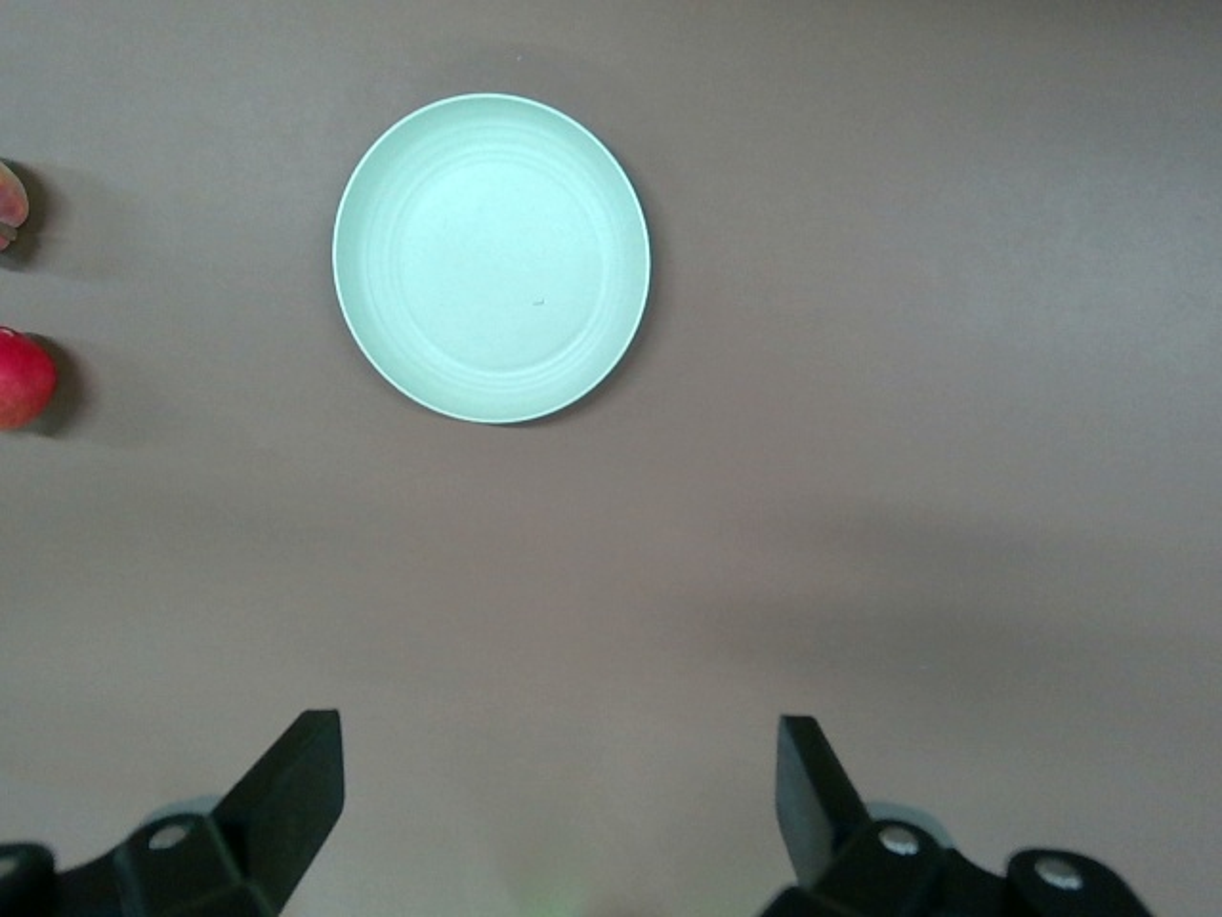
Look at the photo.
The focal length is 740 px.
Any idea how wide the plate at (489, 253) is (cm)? 22.6 cm.
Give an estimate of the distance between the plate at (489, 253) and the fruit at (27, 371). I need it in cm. 35.3 cm.
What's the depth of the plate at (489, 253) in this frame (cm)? 54.4 cm.
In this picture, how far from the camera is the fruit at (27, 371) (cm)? 54.1 cm.
